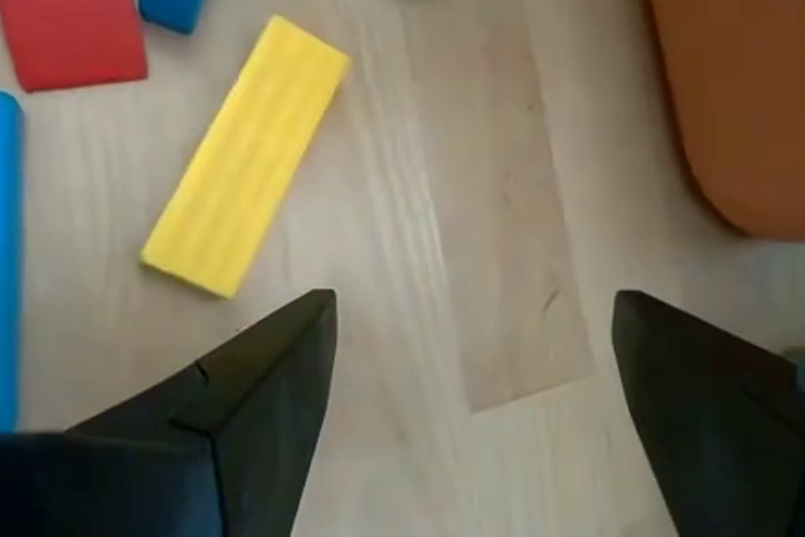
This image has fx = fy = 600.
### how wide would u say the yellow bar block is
Just about 2.3 cm.

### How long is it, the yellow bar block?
7.1 cm, roughly.

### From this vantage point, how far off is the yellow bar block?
It's about 14.2 cm away.

